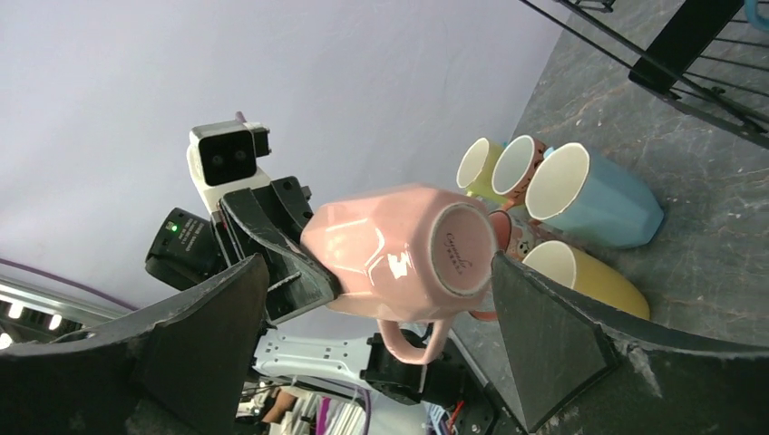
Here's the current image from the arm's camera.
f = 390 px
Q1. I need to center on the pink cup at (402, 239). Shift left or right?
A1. Right.

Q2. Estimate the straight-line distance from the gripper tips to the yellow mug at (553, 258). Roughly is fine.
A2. ~11 in.

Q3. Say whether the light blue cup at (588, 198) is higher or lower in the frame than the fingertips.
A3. Higher.

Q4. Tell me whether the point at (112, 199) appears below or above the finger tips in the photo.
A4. Above.

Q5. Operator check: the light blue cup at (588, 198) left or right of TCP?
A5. Right.

